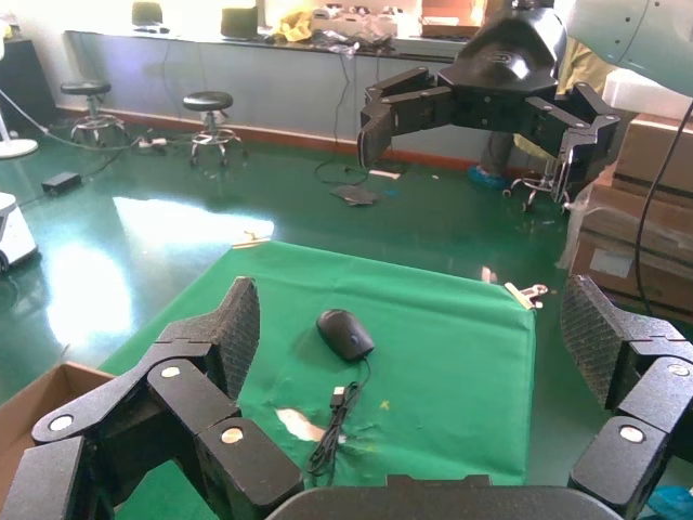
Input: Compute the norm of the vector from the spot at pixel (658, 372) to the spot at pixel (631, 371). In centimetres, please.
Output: 1.2 centimetres
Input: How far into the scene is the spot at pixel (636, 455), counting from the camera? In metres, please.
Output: 0.075 metres
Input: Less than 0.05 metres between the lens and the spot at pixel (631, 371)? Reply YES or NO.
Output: NO
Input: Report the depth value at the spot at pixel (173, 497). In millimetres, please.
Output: 528 millimetres
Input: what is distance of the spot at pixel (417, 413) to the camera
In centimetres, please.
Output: 60.5 centimetres
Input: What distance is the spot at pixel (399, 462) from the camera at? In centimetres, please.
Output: 54.5 centimetres
